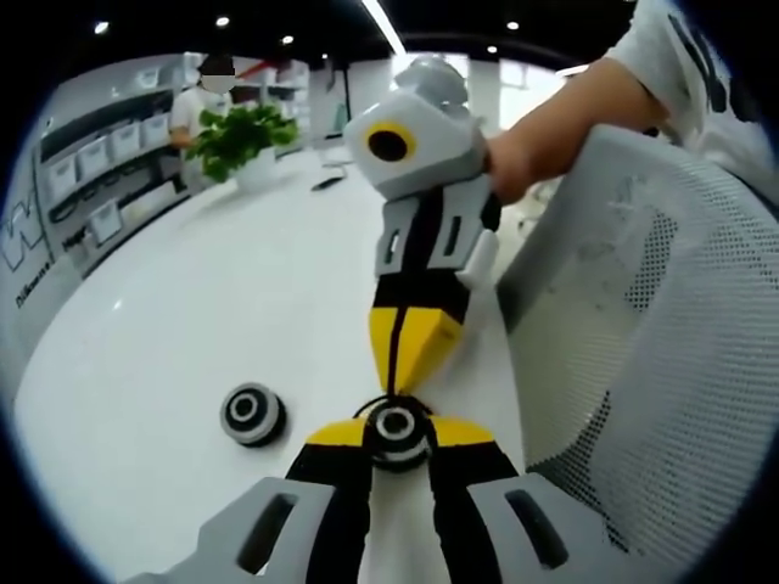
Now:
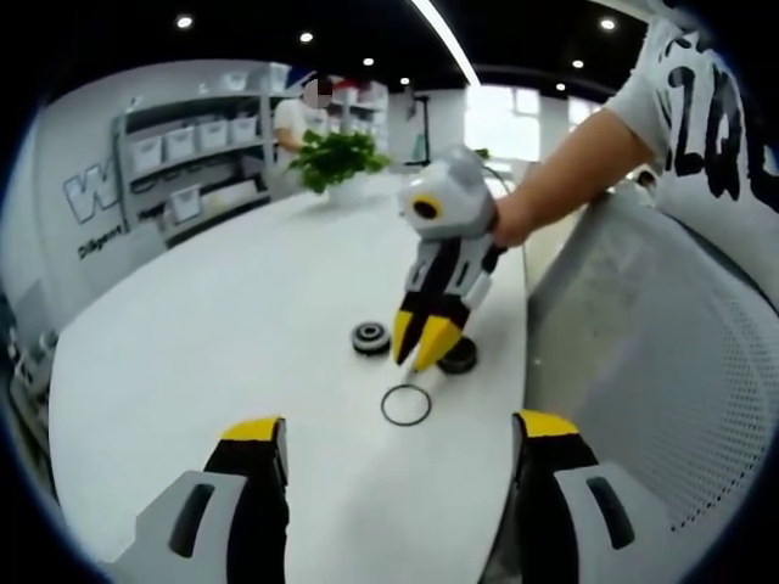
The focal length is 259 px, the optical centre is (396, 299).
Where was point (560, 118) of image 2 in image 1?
[491, 81]
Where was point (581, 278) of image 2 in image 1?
[584, 254]
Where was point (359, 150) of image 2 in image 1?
[263, 123]
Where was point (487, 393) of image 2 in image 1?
hidden
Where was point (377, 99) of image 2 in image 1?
[298, 77]
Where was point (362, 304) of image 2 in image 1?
[247, 338]
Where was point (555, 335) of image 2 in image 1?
[550, 342]
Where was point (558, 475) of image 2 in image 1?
on the gripper
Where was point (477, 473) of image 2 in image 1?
out of view
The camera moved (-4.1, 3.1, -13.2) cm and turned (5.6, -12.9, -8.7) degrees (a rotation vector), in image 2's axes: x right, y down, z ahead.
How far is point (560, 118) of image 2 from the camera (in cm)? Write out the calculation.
Same point in image 1: (491, 81)
Lens distortion: too large to triangulate
Depth by eye ≈ 305.5 cm
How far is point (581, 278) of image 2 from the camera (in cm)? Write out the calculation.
Same point in image 1: (584, 254)
Lens distortion: too large to triangulate
Depth by eye ≈ 26.2 cm
